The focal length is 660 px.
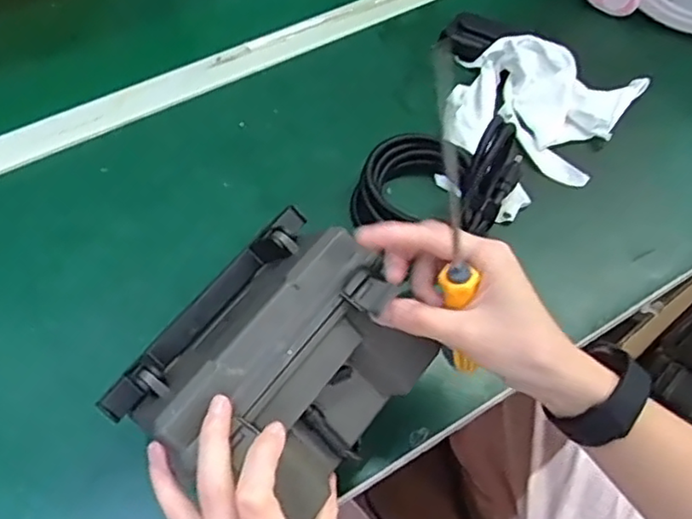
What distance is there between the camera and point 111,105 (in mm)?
626

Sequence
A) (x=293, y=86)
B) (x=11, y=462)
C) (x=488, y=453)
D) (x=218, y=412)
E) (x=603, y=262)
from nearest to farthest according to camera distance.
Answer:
1. (x=218, y=412)
2. (x=11, y=462)
3. (x=603, y=262)
4. (x=293, y=86)
5. (x=488, y=453)

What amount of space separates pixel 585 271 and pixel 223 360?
1.083 feet

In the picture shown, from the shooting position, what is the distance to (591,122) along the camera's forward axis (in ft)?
2.02

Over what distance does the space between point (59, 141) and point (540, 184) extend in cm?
44.0

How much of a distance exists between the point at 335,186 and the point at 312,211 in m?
0.03

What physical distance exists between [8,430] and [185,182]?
0.805 ft

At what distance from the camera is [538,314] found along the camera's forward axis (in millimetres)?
391

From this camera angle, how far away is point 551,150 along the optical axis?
60.9 centimetres

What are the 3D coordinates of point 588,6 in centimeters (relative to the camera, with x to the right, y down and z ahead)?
(25.7, -26.8, 70.1)

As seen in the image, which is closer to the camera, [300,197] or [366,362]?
[366,362]

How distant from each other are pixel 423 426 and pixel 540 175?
254mm

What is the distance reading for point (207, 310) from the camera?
0.43 m

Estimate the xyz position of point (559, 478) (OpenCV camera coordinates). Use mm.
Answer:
(216, 222, 670)

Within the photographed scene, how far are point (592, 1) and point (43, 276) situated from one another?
609mm

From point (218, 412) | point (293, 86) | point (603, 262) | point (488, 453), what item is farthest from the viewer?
point (488, 453)

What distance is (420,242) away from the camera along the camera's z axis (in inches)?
15.02

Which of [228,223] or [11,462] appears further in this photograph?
[228,223]

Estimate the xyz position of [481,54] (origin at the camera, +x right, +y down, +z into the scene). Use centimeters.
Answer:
(13.2, -20.1, 64.7)

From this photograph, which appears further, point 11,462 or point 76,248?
point 76,248

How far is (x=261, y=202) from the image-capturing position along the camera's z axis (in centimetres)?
59.4

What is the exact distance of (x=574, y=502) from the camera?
64.3cm

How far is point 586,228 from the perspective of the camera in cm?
56.9
